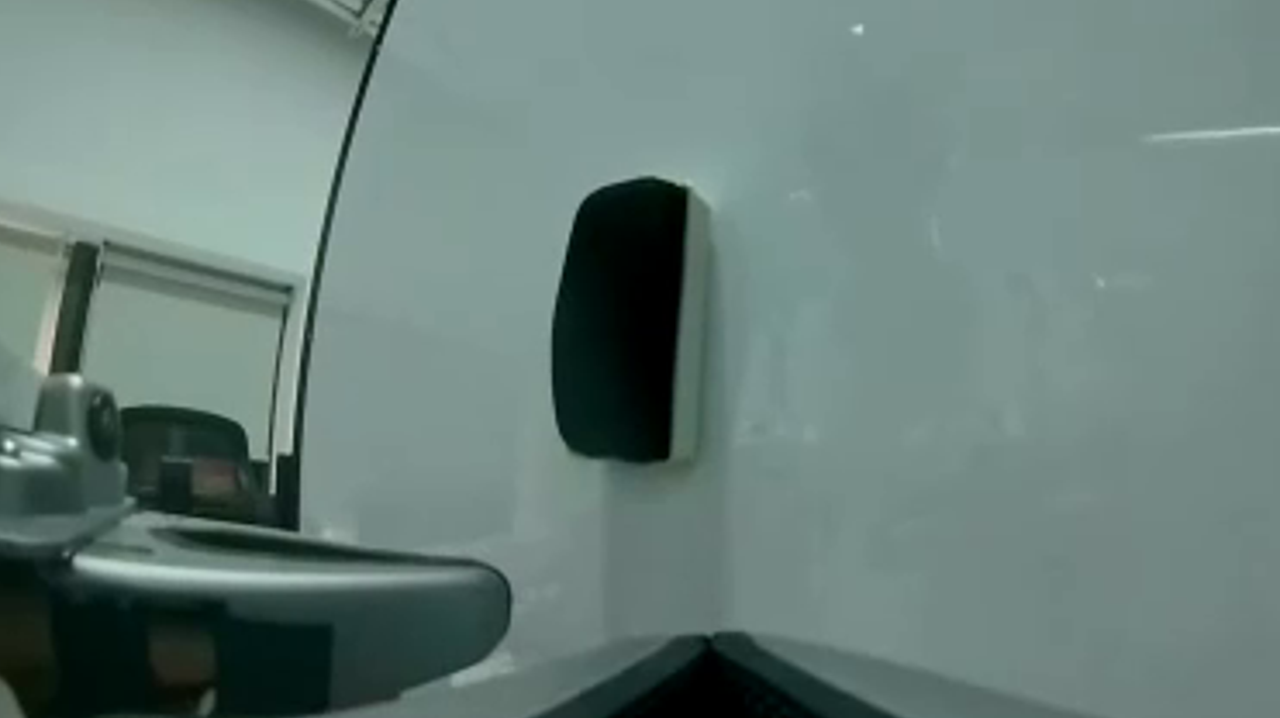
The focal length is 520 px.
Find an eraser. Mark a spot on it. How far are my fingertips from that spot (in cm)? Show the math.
Where the fingertips would meet: pixel (668, 622), depth ≈ 10.7 cm
Eraser: pixel (629, 322), depth ≈ 18.6 cm
Forward = object depth − fingertip depth = 18.6 − 10.7 = 7.9 cm
Right of the fingertips ≈ -1.9 cm
Down from the fingertips ≈ -7.3 cm
Straight-line distance = √(forward² + right² + down²) = √(7.9² + (-1.9)² + (-7.3)²) = 10.9 cm
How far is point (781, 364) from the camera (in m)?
0.18
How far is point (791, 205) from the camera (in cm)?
19.1
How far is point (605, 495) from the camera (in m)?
0.21
